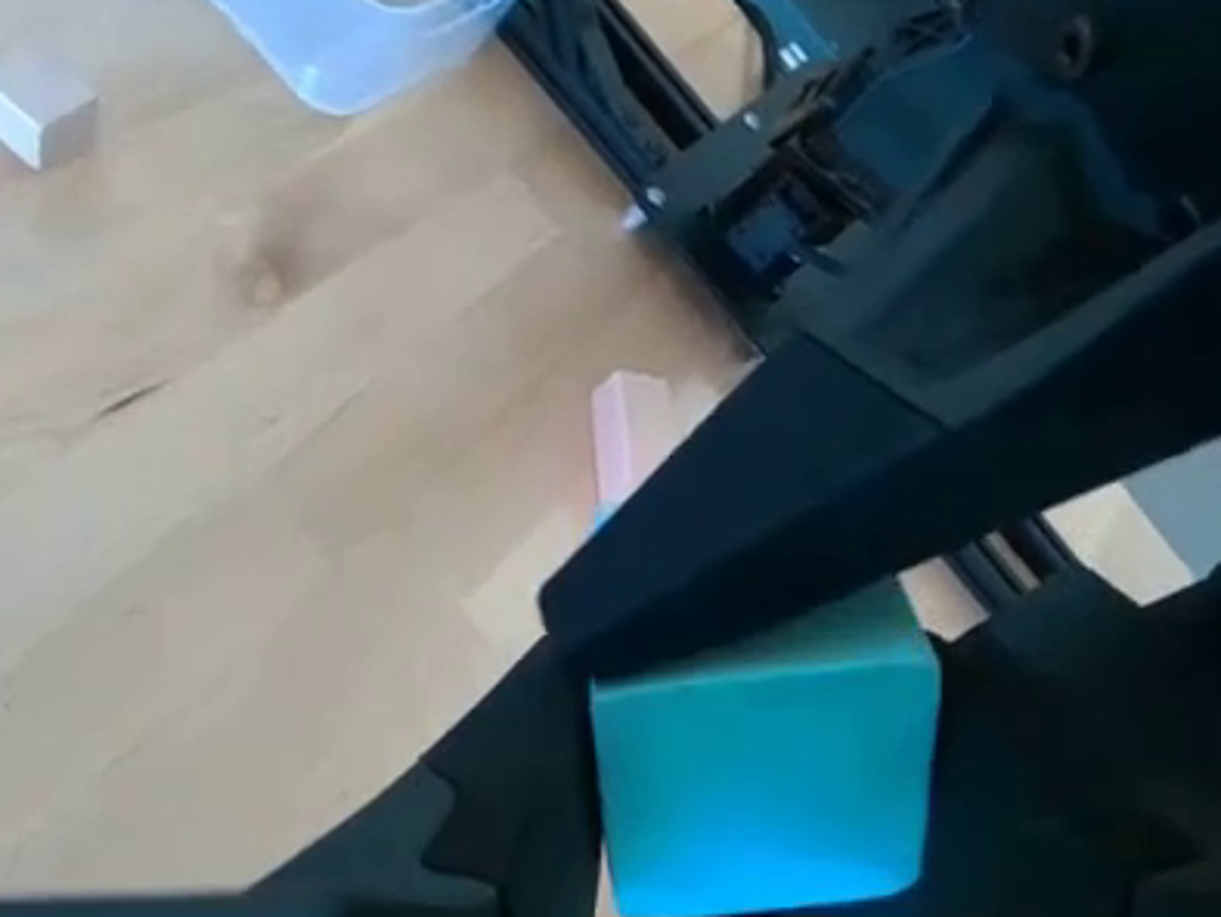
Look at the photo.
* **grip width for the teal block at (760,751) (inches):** 1.2
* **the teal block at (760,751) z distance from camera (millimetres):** 88
